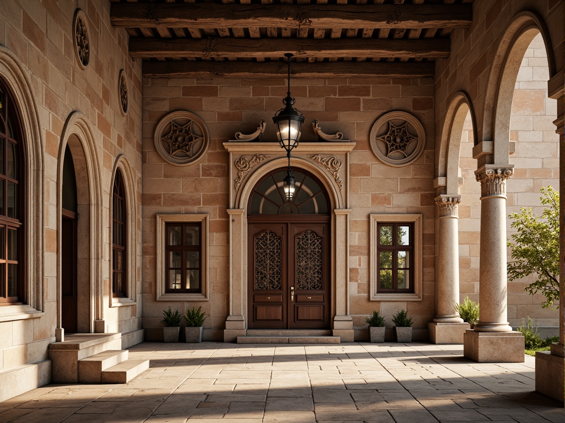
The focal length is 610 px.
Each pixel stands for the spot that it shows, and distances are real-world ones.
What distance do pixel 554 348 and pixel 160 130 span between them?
28.3 ft

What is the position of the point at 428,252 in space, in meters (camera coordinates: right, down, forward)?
(2.94, 0.83, 12.22)

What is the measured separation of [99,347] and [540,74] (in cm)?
976

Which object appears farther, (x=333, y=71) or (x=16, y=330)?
(x=333, y=71)

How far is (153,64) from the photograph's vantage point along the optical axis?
40.2 ft

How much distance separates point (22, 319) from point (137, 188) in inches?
220

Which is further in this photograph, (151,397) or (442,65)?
(442,65)

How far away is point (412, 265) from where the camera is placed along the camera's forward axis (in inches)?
484

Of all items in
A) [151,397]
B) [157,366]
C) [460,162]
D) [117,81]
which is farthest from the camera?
[460,162]

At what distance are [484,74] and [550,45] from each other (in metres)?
2.36

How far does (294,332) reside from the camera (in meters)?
11.8

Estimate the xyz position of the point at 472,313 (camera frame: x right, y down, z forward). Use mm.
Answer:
(3556, 1897, 11344)

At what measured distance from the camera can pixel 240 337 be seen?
11.6 metres

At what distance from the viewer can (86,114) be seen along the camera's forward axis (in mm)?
8758

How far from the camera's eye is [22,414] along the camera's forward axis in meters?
5.50

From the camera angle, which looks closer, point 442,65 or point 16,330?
point 16,330

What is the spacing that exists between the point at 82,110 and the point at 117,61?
2211 millimetres

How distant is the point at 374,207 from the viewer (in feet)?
40.1

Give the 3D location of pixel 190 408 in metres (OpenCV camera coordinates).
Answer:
(-0.88, 1.87, 5.75)

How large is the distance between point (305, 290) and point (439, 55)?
5.20 metres

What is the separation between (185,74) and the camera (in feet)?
39.8

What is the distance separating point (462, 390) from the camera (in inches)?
264

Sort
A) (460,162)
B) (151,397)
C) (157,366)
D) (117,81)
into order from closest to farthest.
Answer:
1. (151,397)
2. (157,366)
3. (117,81)
4. (460,162)
